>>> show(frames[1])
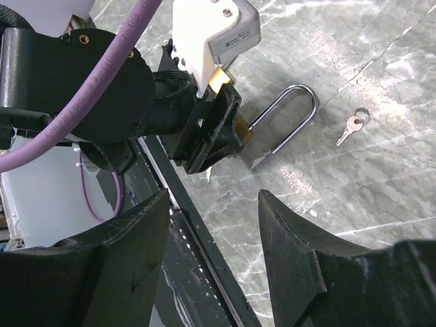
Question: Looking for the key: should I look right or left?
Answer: right

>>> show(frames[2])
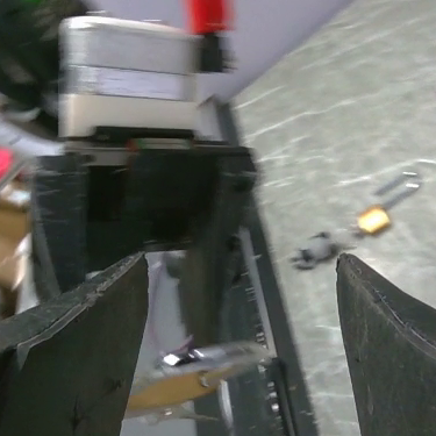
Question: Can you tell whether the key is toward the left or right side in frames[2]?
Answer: right

